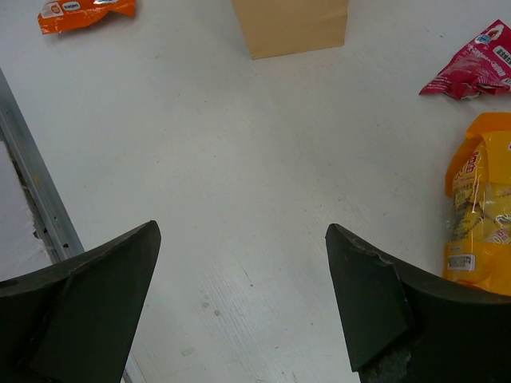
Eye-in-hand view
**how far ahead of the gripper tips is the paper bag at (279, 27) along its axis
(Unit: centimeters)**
About 27 cm

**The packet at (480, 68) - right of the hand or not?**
Yes

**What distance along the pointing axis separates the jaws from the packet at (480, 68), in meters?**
About 0.21 m

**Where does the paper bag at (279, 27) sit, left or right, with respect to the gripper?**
Right

